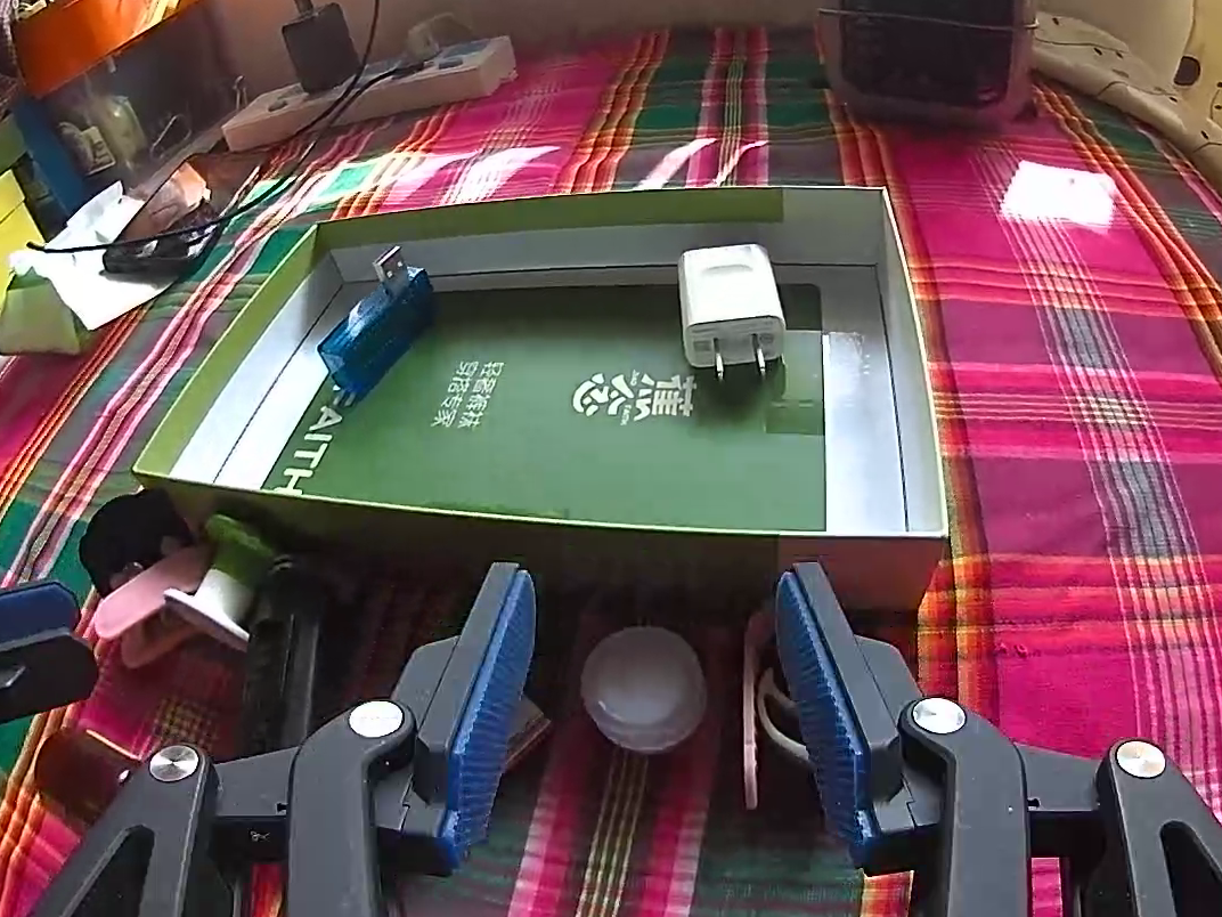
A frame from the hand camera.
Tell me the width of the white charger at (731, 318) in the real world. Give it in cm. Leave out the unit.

3.3

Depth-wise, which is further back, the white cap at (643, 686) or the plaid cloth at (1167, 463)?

plaid cloth

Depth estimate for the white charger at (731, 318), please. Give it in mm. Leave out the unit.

219

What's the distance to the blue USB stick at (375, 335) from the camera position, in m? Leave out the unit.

0.249

